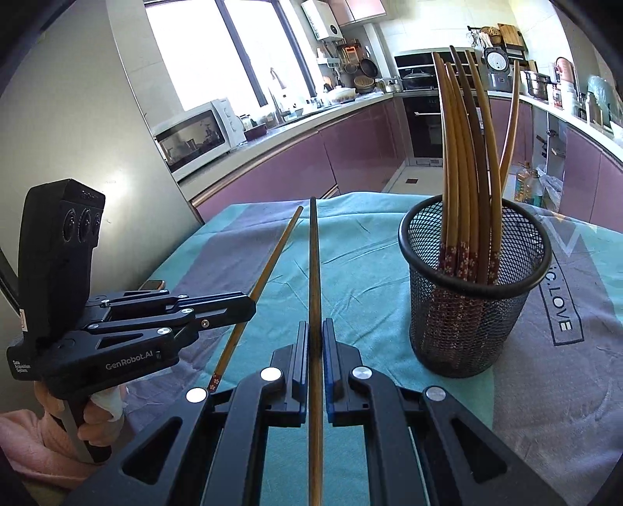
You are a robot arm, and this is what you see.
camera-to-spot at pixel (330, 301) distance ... 23.5 cm
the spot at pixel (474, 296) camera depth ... 7.9 cm
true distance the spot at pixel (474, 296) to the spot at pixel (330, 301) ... 16.4 cm
